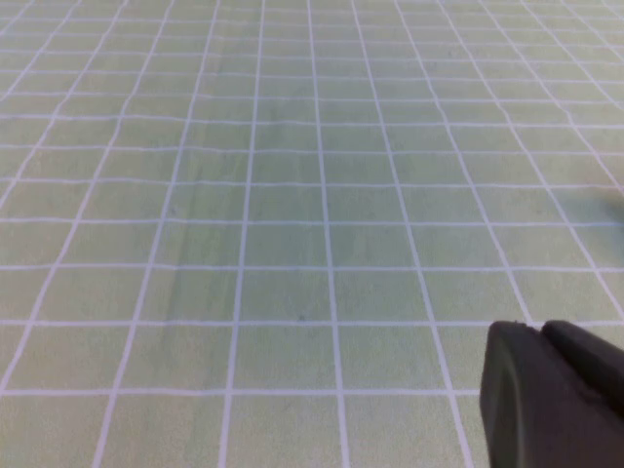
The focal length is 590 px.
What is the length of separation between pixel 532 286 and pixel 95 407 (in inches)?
8.66

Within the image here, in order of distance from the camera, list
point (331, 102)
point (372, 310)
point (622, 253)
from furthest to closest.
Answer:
1. point (331, 102)
2. point (622, 253)
3. point (372, 310)

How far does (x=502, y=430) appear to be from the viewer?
10.1cm

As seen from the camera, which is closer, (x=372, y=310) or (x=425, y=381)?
(x=425, y=381)

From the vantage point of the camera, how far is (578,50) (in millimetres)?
558

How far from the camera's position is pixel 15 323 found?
28.3 cm

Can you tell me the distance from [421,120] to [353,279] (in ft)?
0.62

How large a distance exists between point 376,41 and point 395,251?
12.38 inches

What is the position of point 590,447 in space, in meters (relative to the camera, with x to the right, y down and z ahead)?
(0.035, 0.025, 0.073)

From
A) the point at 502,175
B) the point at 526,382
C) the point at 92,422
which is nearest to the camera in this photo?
the point at 526,382

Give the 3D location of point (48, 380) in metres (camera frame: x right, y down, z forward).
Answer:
(-0.113, 0.060, 0.258)

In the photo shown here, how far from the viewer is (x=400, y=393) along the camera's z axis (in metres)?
0.26

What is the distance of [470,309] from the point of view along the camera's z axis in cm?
29.5

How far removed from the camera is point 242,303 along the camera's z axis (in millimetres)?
296

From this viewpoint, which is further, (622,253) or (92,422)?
(622,253)

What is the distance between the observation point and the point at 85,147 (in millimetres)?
408

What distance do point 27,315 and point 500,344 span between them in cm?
25.1

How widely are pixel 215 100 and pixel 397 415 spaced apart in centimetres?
30.9

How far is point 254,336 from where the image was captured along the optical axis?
0.916 feet

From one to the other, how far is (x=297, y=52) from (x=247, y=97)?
10.4cm

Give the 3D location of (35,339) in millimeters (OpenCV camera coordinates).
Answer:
(-127, 45, 276)

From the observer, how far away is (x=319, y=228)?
0.34 m
